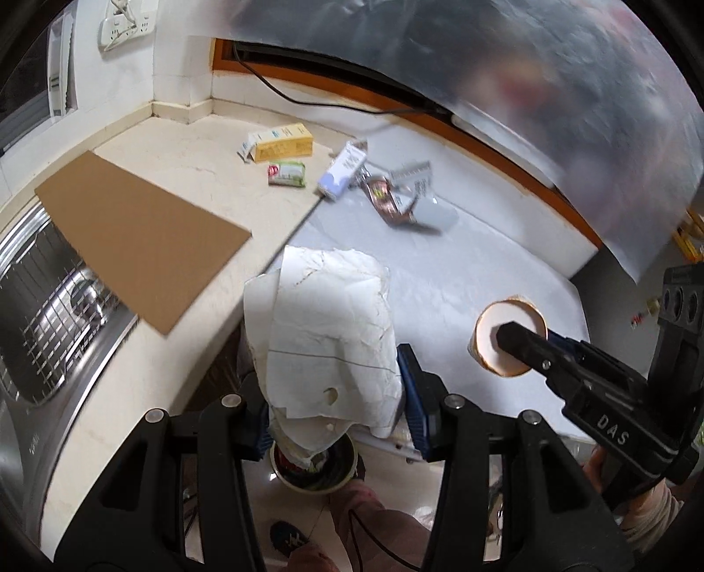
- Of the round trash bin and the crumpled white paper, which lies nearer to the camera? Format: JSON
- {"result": "crumpled white paper"}
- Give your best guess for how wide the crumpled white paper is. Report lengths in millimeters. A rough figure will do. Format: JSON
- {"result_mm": 53}
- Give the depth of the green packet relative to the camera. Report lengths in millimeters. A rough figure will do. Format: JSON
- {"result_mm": 405}
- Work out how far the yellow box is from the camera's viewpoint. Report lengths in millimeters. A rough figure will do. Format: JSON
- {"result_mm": 436}
